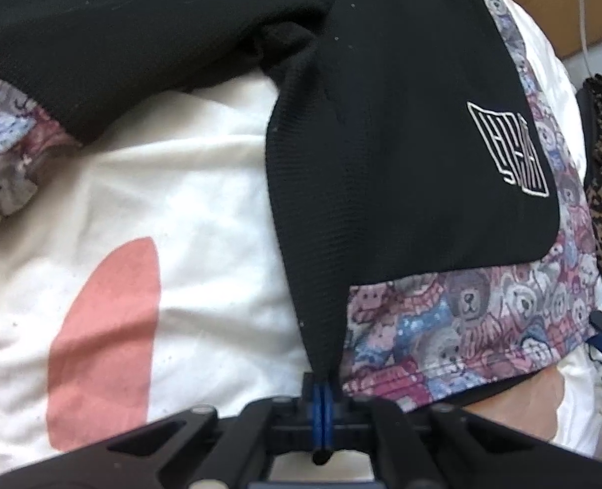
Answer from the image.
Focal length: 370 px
Find the distance between the cream bedsheet located at (171,192) and the camera.
1. 0.14 m 2. 0.25 m 3. 0.07 m
1. 0.14 m

Find the distance between the surface at (249,460) and the camera.
1. 0.07 m 2. 0.13 m
1. 0.07 m

Find the distance between the surface at (9,308) and the camera.
1. 0.05 m 2. 0.22 m 3. 0.10 m
3. 0.10 m

Find the distance between the surface at (389,147) and the camera.
1. 0.19 m 2. 0.34 m
1. 0.19 m

Find the distance between the surface at (155,306) and the camera.
1. 0.04 m 2. 0.07 m 3. 0.13 m 4. 0.22 m
3. 0.13 m

Find the distance between the surface at (312,413) and the camera.
1. 0.14 m 2. 0.10 m 3. 0.05 m 4. 0.07 m
2. 0.10 m

I need to know if the surface at (462,429) is closer than 0.037 m to the camera.
1. Yes 2. No
2. No

